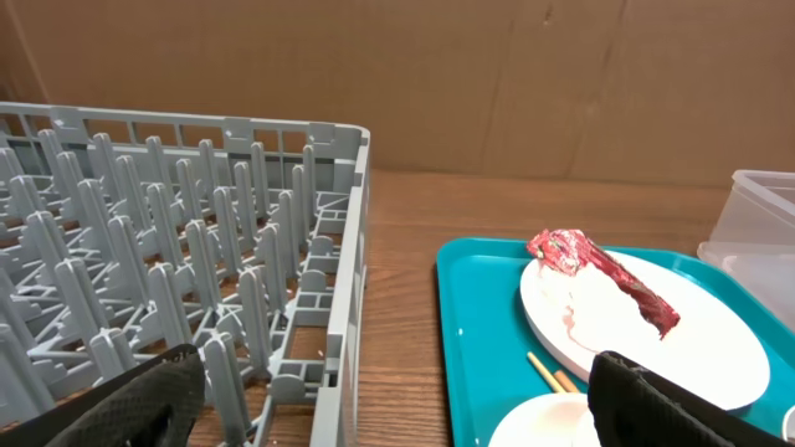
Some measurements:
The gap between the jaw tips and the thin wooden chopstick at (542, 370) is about 0.243 m.
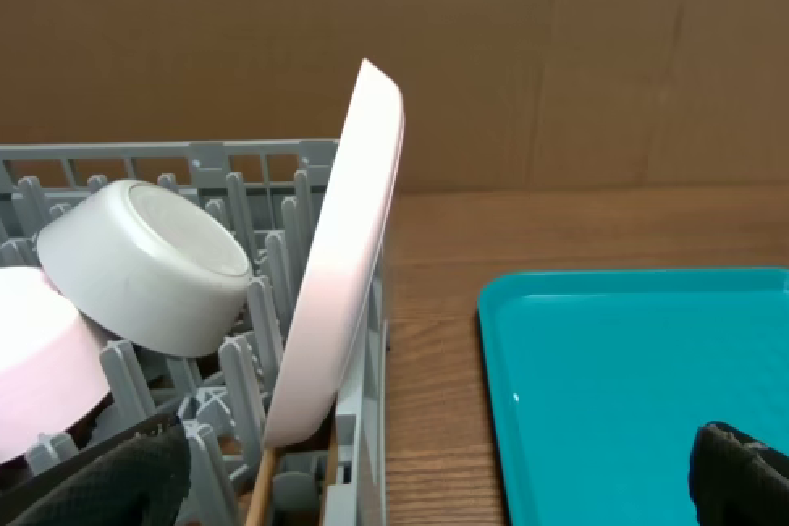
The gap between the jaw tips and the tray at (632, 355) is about 0.308 m.
